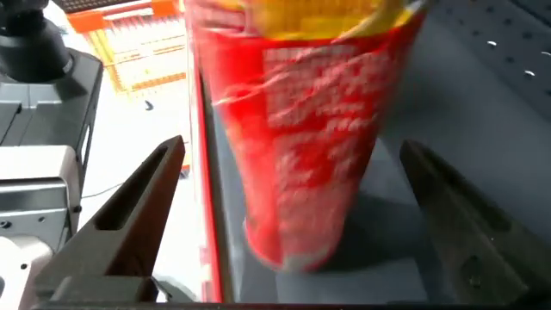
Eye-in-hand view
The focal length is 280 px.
Which would the camera see as farther away: the point at (121,199) or the point at (353,244)? Return JSON. Answer: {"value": "point at (353,244)"}
Which is farther away in this picture, the point at (515,195) or the point at (411,164)? Return JSON. Answer: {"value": "point at (515,195)"}
I need the actual distance from the point at (121,199) to the point at (515,195), not the on-screen one. [inches] Return JSON. Answer: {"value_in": 10.7}
Say how far the point at (411,164) is from the point at (514,169). [inches] Return JSON. Answer: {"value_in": 7.5}
Estimate the true distance between the point at (223,230) and the point at (353,244). [inches] Return JSON. Answer: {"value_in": 3.6}
What is the distance between the camera and the point at (514,169) (inches)? Return JSON. Answer: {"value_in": 9.2}
